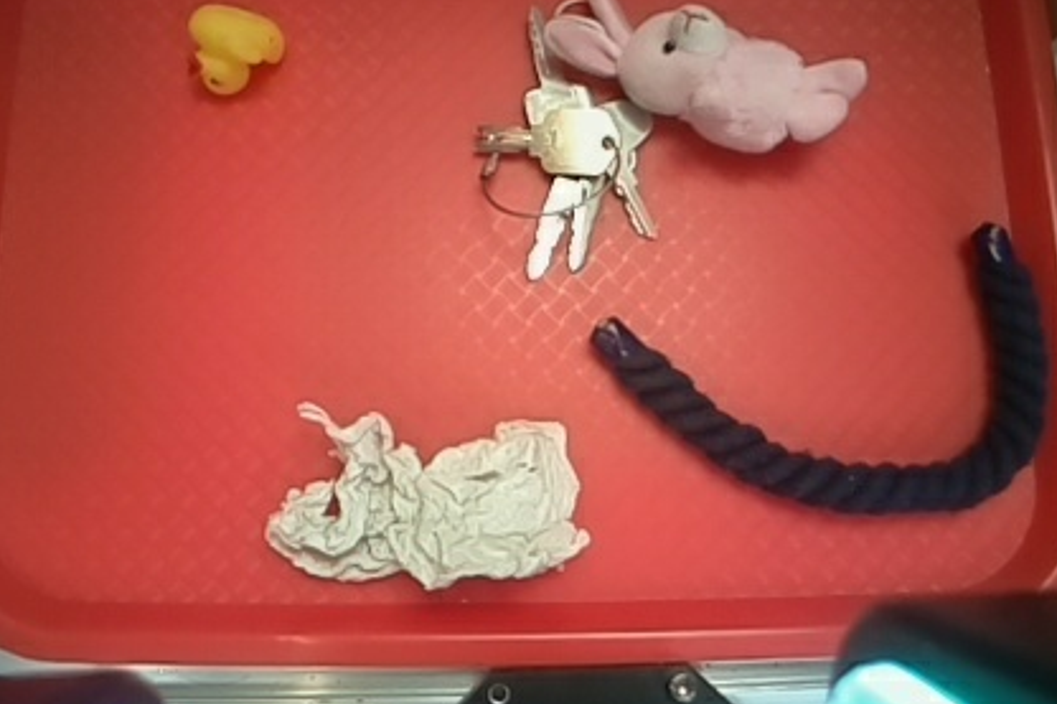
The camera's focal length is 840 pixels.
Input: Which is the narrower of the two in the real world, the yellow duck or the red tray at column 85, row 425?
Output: The yellow duck
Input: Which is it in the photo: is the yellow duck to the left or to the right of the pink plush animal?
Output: Left
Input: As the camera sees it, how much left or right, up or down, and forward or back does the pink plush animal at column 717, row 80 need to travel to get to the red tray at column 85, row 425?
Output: Left: 21.6 centimetres, down: 11.4 centimetres, forward: 1.5 centimetres
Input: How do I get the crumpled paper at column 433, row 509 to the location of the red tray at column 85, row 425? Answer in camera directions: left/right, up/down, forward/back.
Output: Left: 12.4 centimetres, up: 2.5 centimetres, forward: 2.7 centimetres
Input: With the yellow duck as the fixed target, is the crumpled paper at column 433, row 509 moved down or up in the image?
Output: Up
